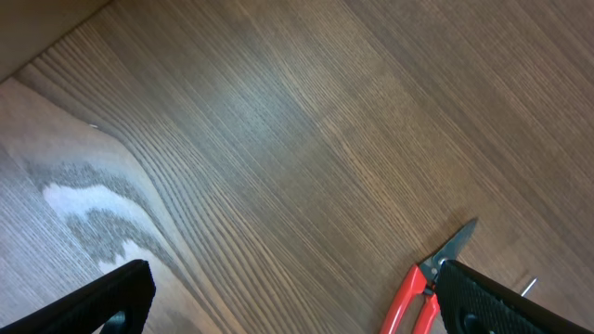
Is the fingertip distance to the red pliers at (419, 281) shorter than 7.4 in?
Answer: no
